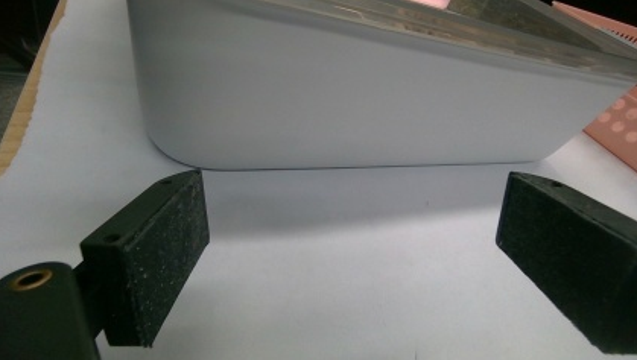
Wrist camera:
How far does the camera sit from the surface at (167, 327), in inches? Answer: I'd say 3.8 inches.
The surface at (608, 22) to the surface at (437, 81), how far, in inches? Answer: The distance is about 18.1 inches.
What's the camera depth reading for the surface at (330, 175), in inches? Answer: That's 6.5 inches.
